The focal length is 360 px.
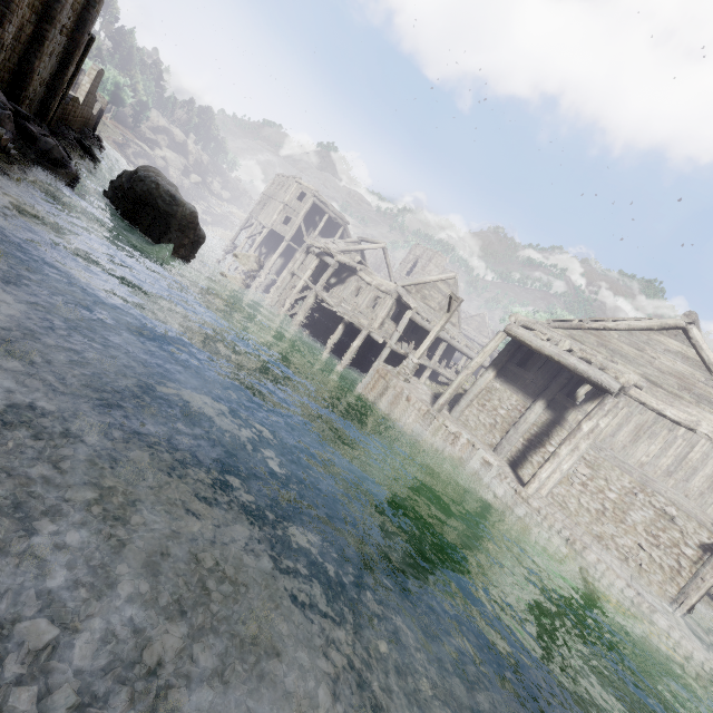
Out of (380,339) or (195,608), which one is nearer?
(195,608)

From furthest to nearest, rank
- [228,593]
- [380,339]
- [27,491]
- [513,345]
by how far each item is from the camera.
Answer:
[380,339], [513,345], [228,593], [27,491]

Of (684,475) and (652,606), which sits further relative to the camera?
(684,475)

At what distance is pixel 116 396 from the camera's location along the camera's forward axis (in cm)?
574

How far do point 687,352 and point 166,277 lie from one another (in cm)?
2013

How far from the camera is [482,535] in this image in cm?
1045

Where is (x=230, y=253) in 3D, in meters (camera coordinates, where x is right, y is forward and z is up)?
(-13.29, 37.47, 10.83)

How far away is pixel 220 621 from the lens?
3.64 meters

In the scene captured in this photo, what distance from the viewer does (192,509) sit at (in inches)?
184

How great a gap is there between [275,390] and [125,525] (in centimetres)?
713

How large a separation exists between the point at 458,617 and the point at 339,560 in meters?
2.63

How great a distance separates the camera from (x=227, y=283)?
22484mm

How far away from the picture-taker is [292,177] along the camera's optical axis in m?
36.9

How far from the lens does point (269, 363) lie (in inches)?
504

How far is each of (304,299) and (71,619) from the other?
2604cm

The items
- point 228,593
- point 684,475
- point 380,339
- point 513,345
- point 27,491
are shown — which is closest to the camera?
point 27,491

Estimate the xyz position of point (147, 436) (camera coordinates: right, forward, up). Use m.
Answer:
(-3.12, 5.32, -1.19)

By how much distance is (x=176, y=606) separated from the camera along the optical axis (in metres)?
3.47

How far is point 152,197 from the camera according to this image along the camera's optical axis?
68.1 feet

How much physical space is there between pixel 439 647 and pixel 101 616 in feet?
15.6

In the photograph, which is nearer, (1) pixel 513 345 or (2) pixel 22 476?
(2) pixel 22 476

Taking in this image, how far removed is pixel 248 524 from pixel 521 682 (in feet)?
17.3

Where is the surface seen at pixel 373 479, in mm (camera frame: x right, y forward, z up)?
(458, 9461, -3267)
